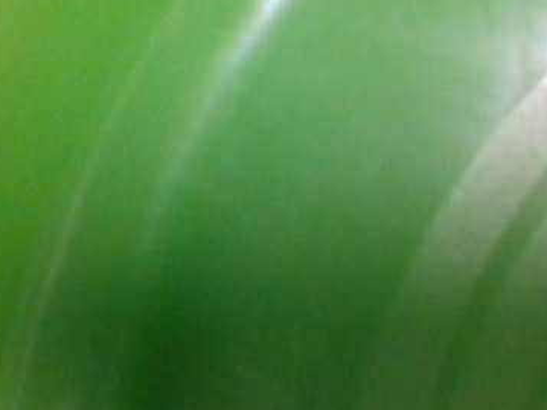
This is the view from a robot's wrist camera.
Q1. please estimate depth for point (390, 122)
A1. The depth is 7.2 cm.

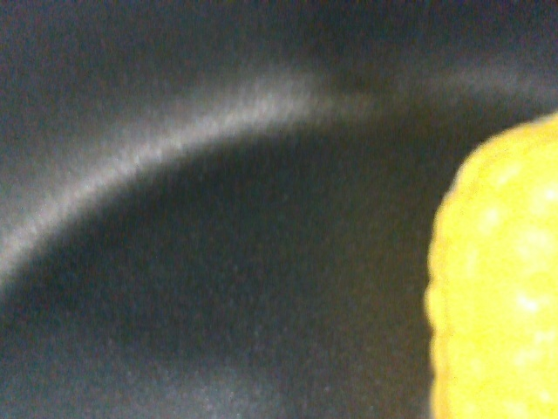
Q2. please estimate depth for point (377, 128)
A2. The depth is 9.1 cm.

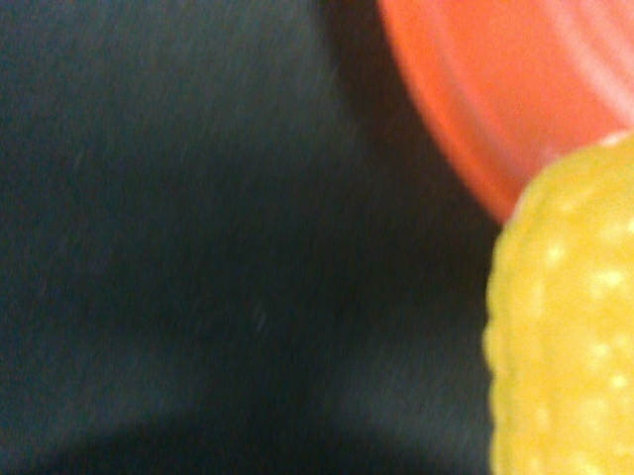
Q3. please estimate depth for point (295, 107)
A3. The depth is 13.3 cm.

